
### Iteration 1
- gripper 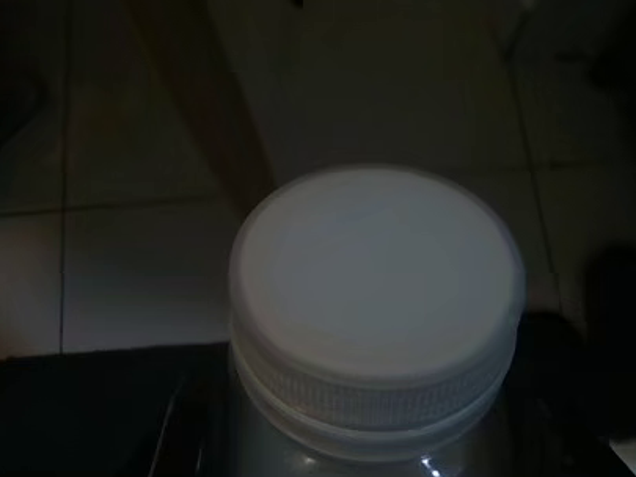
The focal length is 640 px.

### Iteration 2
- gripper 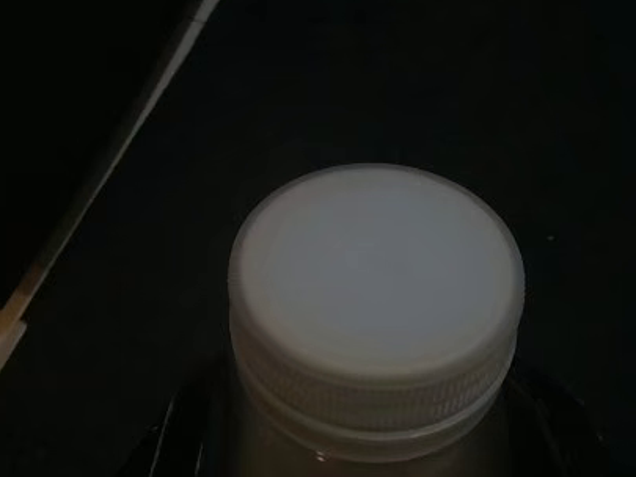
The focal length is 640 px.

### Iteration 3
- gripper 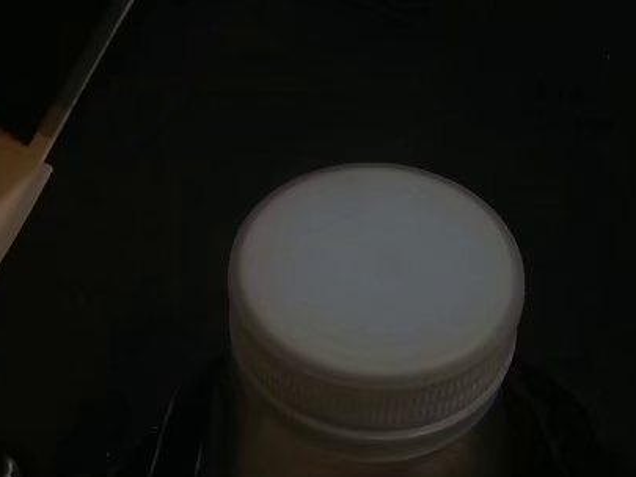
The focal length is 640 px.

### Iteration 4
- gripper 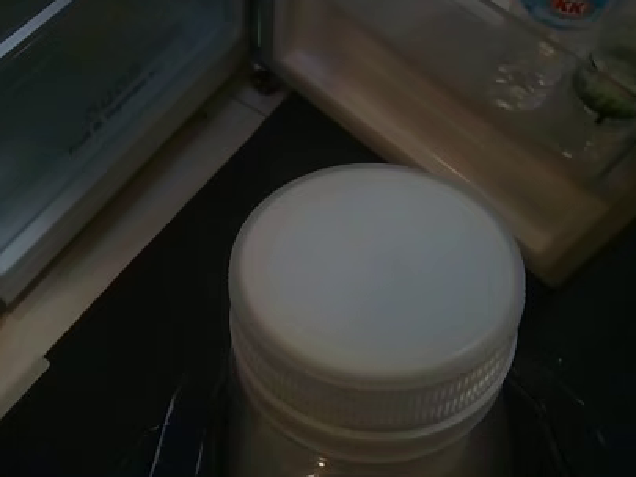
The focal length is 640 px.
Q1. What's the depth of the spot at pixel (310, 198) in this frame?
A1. ~8.4 cm.

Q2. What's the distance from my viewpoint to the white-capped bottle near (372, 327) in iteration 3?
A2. ~6.8 cm.

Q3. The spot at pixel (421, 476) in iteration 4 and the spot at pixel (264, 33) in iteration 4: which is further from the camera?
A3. The spot at pixel (264, 33) in iteration 4.

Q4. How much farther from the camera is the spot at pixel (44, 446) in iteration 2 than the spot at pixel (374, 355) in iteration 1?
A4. 15.1 cm.

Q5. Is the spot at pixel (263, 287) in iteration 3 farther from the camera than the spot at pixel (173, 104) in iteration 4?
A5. No.

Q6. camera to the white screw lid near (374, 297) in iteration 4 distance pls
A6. ~7.2 cm.

